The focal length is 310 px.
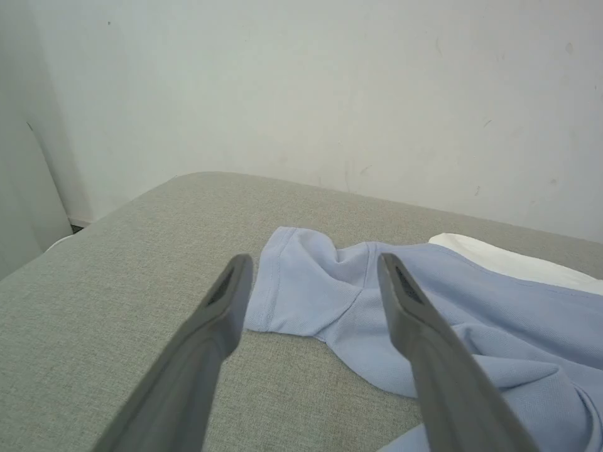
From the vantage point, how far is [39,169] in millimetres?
864

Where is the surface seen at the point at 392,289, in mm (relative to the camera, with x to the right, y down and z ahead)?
(27, 19, 87)

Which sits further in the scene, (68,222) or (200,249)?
(68,222)

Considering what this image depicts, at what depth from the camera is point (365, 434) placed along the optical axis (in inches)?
7.26

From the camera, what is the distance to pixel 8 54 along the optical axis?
77.0 centimetres

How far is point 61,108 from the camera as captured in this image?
2.640 ft

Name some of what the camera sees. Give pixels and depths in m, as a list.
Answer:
- sleeve (303, 289): 0.265 m

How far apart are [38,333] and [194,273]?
0.413ft

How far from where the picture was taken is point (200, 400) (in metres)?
0.067

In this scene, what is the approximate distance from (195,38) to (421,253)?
606 millimetres

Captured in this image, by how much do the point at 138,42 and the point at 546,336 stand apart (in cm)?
83.5

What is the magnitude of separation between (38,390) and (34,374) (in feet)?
0.048

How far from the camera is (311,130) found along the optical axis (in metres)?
0.641

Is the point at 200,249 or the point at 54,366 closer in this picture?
the point at 54,366

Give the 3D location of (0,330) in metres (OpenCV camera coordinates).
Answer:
(-0.247, 0.086, 0.255)

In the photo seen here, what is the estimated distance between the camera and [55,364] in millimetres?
226

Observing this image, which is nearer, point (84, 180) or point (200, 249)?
point (200, 249)

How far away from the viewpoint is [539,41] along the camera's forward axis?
1.496 ft
